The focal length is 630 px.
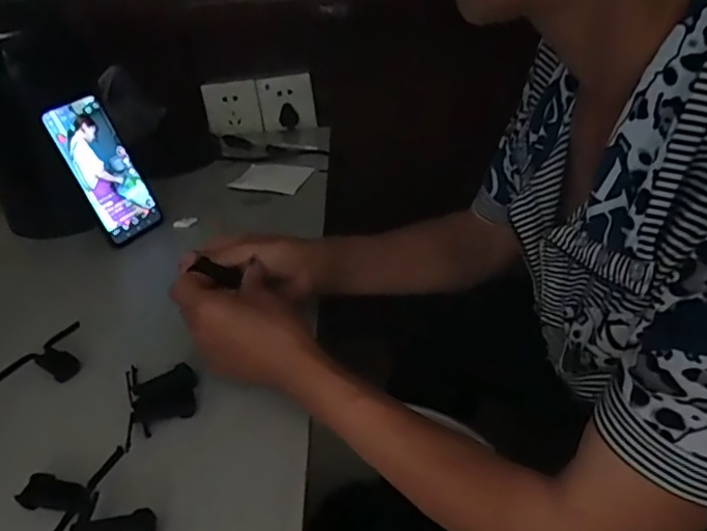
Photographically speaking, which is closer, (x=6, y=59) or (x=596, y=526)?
(x=596, y=526)

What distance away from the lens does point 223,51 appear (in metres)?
1.003

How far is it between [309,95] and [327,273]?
559 mm

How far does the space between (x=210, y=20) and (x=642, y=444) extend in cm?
87.6

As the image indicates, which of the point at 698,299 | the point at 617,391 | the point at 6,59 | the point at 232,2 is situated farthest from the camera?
the point at 232,2

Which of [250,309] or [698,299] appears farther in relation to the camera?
[250,309]

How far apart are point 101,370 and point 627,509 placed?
1.347 feet

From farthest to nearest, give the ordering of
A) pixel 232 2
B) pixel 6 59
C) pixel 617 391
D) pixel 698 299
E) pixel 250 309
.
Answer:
pixel 232 2 > pixel 6 59 > pixel 250 309 > pixel 617 391 > pixel 698 299

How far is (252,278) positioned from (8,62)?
39.7 centimetres

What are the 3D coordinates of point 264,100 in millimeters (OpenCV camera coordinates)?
(-144, -269, 1021)

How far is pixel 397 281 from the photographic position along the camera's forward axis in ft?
2.024

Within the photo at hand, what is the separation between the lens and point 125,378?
0.506m

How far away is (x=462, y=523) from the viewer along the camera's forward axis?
15.67 inches

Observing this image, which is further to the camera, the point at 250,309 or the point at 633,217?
the point at 250,309

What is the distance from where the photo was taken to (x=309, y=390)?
0.442 meters

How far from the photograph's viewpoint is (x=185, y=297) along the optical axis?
1.577 ft

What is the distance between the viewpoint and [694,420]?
307mm

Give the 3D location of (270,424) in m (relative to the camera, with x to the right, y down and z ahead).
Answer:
(-0.062, 0.117, 0.462)

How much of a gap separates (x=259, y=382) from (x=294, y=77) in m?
0.654

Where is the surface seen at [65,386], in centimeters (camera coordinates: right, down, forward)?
(-24.0, 10.1, 52.3)

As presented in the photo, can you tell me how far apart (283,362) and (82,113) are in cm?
42.7

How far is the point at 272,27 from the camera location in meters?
0.956

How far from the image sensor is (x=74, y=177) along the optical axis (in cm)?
69.3
